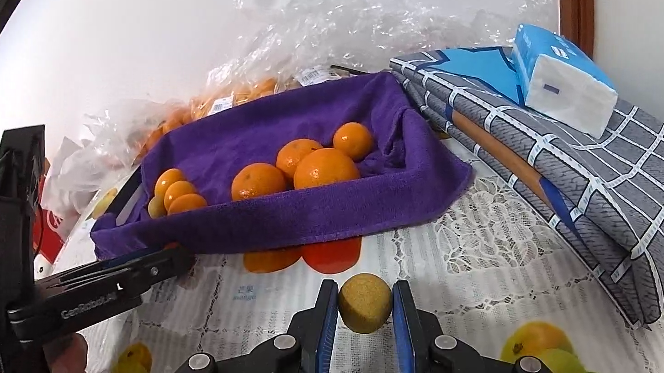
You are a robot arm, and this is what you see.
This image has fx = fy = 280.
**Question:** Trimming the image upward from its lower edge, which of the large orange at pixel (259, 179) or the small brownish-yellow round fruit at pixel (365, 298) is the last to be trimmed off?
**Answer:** the large orange

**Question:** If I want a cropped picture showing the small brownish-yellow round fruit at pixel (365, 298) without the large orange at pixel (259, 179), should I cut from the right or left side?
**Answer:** left

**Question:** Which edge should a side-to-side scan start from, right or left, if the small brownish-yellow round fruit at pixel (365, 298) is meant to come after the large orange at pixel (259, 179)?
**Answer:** left

